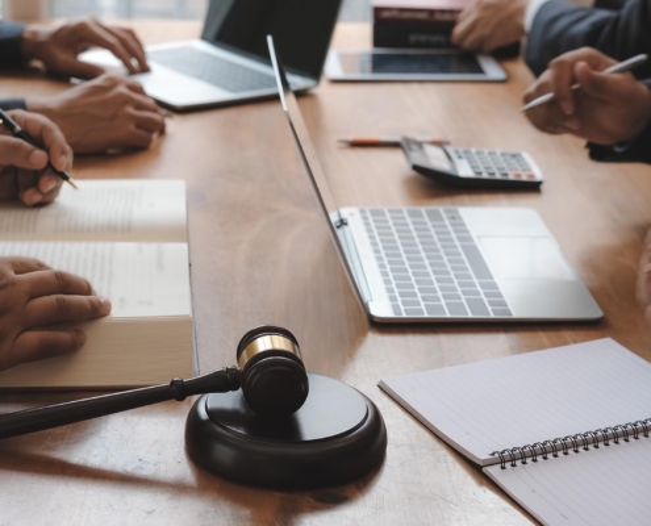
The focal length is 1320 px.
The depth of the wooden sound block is 77 centimeters.
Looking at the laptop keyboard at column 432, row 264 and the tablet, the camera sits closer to the laptop keyboard.
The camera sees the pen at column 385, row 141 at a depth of 124 centimeters.
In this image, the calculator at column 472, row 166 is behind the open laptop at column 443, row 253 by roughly 15 centimeters.
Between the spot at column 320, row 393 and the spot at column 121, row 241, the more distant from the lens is the spot at column 121, row 241.
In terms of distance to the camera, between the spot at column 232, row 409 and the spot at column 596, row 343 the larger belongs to the spot at column 596, row 343.
